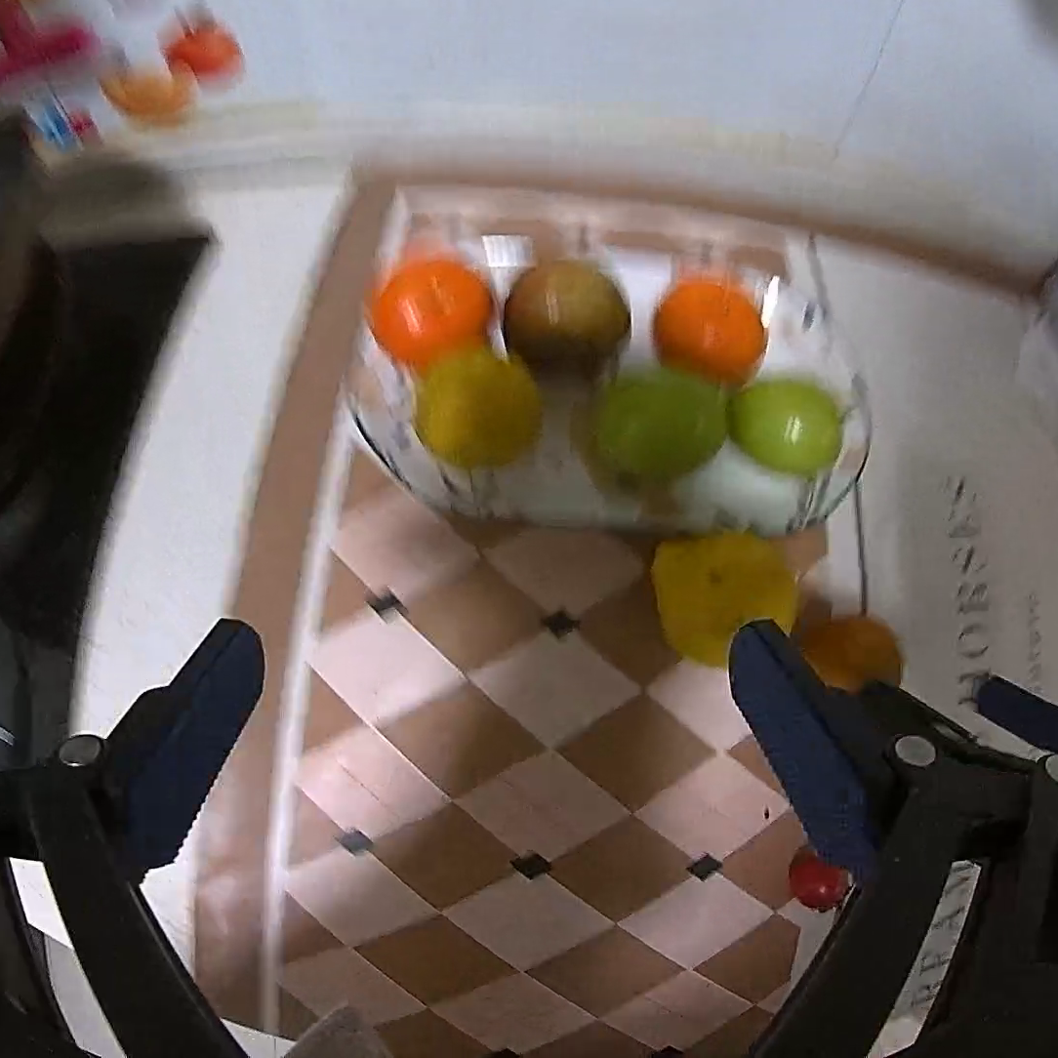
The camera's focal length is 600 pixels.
Tell me the width of the lemon at [475, 408] in the real world.
[a] 0.027 meters [b] 0.056 meters
b
What would you say the width of the brown-green fruit at [567, 315] is?
[a] 0.143 meters [b] 0.062 meters [c] 0.041 meters [d] 0.094 meters
b
Tell me how far into the scene the lemon at [475, 408] sits, measured from the camera.
[a] 0.176 meters [b] 0.257 meters
b
